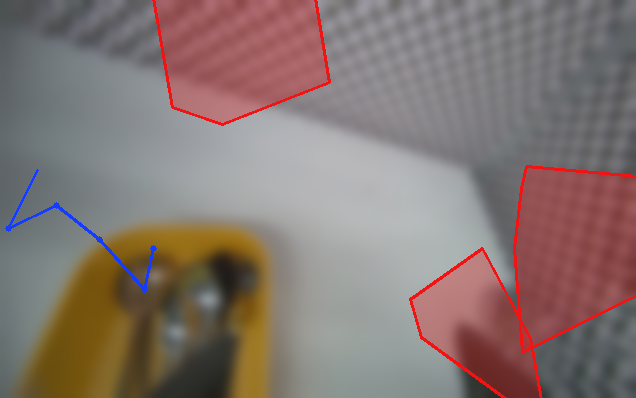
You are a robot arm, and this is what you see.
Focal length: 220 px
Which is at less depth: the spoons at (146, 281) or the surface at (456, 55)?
spoons at (146, 281)

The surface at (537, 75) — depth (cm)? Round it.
45

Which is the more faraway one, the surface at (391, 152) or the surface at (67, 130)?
surface at (391, 152)

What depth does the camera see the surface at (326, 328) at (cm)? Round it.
30

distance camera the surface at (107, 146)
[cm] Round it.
34

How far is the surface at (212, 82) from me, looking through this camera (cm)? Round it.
46

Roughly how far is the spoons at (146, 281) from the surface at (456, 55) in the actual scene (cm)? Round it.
59

